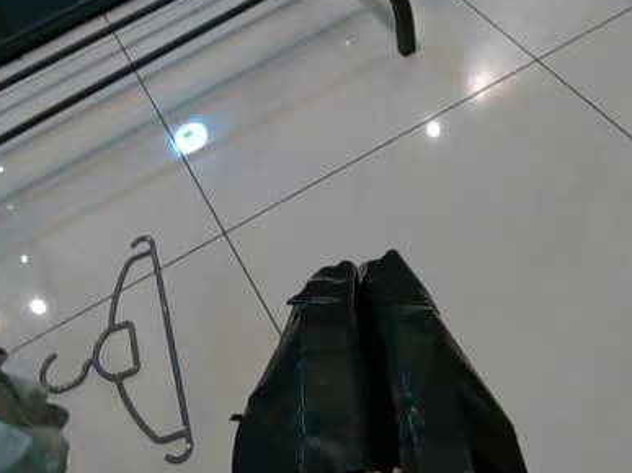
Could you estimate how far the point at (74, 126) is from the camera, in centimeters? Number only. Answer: 110.8
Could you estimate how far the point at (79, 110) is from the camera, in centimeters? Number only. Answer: 112.8
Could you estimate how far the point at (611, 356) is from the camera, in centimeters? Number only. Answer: 77.2
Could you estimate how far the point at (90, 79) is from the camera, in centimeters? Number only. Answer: 116.4
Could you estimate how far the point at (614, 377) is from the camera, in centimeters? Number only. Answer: 76.0
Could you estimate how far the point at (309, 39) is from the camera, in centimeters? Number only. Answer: 111.3
